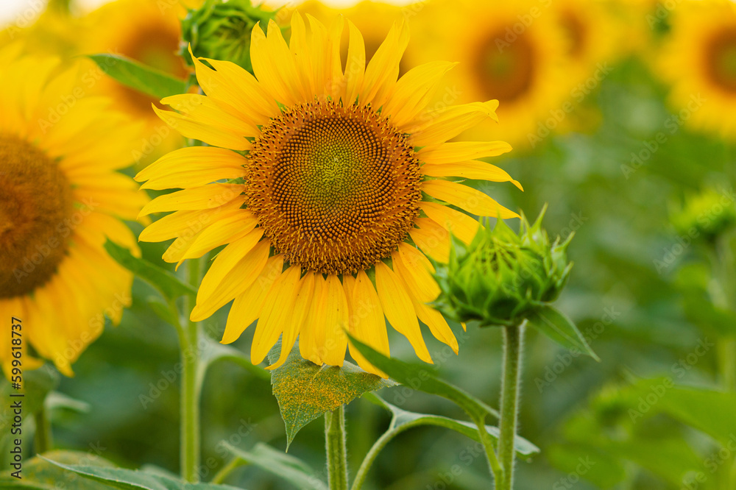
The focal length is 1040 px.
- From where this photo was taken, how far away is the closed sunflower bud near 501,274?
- 0.477 m
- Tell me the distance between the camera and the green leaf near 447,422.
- 0.526 m
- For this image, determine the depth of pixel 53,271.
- 0.722 m
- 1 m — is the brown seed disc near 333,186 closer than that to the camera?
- yes
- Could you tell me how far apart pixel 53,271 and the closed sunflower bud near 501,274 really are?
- 0.371 m
